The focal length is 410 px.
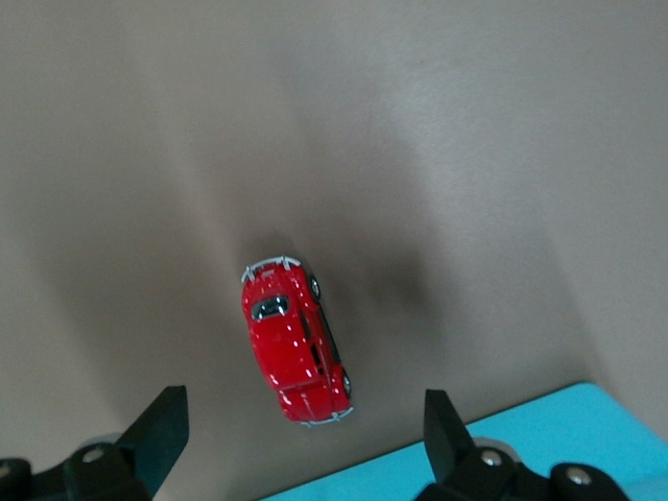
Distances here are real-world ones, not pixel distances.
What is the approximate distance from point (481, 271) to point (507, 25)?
13.8 centimetres

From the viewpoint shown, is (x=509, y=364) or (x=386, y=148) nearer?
(x=386, y=148)

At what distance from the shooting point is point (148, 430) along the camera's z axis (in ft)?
0.390

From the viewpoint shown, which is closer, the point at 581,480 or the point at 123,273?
the point at 581,480

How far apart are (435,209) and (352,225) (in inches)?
2.02

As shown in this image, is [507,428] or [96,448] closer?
[96,448]

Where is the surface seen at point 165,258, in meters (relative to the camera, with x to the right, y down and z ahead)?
(-0.114, 0.004, 0.269)

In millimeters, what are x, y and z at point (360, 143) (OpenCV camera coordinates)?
(14, -64, 239)

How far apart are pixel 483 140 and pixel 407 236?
7.0 cm

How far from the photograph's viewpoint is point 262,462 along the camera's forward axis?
296mm

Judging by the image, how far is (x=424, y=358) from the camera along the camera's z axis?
10.37 inches

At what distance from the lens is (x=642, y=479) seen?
17.5 centimetres

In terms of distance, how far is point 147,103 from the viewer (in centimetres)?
24.8

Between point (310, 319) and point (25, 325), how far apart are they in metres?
0.222

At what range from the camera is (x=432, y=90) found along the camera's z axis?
22.8 centimetres

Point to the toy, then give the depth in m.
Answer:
(295, 338), 0.226 m

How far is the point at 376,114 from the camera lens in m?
0.234

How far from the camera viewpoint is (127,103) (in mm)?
249
